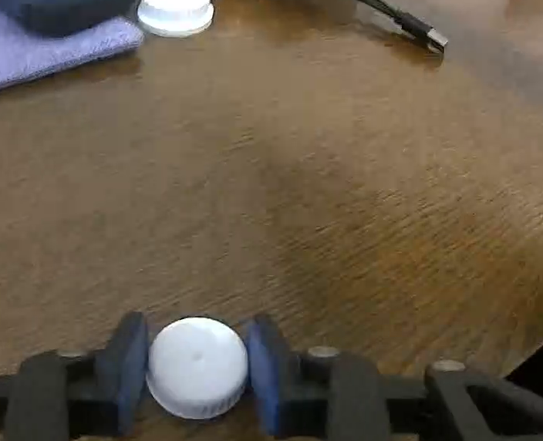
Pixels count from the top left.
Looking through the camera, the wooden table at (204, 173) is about 220 mm away.
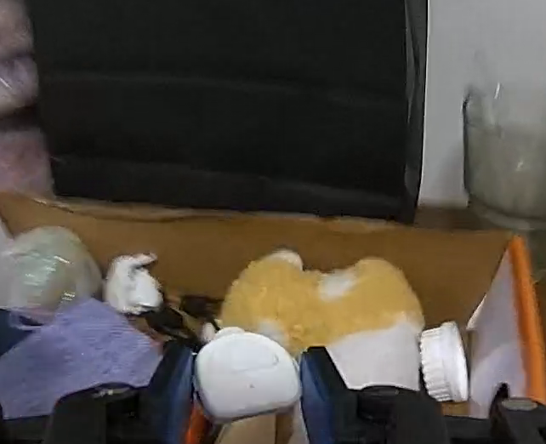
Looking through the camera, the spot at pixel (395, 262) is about 327 mm away.
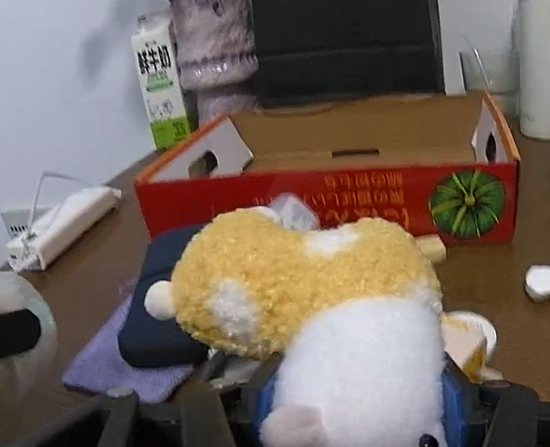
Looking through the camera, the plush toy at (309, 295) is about 131 mm away.
